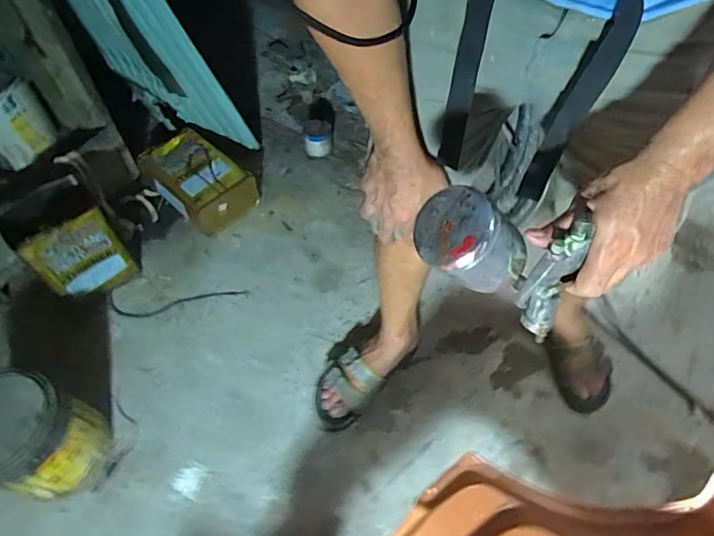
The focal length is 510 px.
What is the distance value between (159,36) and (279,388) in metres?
0.75

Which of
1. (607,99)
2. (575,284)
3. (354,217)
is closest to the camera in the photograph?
(575,284)

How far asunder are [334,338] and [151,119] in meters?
0.79

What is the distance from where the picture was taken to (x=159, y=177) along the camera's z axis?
4.117 feet

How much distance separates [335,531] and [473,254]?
27.44 inches

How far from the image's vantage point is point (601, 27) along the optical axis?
1.491 feet

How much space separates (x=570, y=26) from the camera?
0.46 metres

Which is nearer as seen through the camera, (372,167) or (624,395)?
(372,167)

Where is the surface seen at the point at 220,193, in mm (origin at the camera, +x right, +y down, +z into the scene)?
(-317, -176, 1195)

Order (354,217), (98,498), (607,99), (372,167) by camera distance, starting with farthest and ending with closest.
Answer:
(354,217), (98,498), (372,167), (607,99)

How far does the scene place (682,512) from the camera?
24.81 inches

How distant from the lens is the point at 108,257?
1.09 meters

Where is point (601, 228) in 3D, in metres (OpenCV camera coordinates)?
(0.213, -0.035, 0.425)

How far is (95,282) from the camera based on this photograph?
1.12 meters

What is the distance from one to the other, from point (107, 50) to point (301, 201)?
54.5 cm

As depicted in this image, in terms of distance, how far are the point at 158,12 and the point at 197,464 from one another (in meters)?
0.85

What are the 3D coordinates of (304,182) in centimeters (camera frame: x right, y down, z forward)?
(-14.0, -23.3, 136.6)

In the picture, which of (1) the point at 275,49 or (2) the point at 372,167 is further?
(1) the point at 275,49

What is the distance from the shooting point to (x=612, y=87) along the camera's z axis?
0.49 metres

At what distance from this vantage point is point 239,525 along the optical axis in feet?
3.02

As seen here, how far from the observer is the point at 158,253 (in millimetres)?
1215

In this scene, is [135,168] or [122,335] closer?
[122,335]

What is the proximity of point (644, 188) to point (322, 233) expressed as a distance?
2.930 feet
